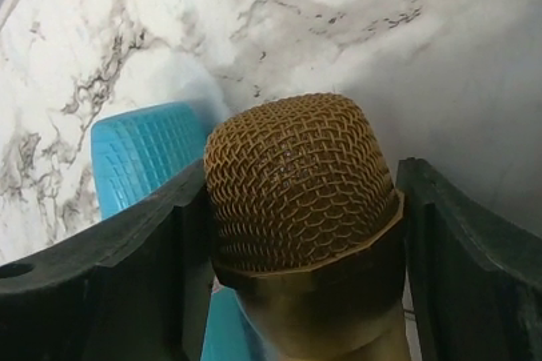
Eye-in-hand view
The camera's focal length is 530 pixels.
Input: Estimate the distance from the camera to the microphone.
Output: Around 11.3cm.
